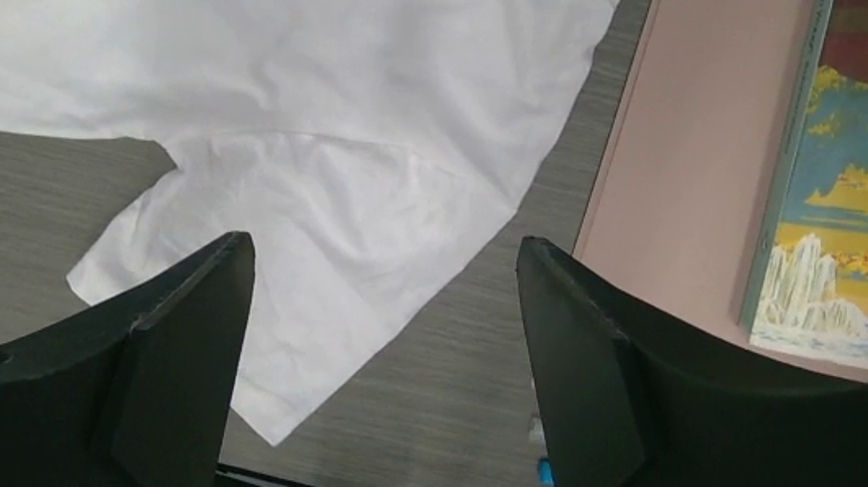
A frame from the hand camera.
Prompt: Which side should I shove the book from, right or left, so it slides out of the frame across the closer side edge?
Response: Left

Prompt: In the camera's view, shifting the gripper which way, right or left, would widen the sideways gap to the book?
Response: Left

